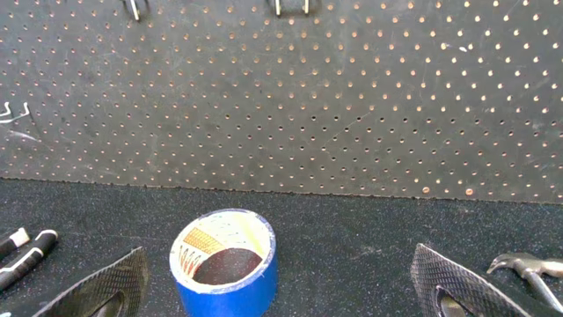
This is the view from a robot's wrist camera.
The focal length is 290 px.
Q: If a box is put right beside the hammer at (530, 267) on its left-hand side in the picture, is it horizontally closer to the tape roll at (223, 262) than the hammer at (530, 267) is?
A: yes
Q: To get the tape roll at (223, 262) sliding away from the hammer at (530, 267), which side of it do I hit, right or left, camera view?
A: right
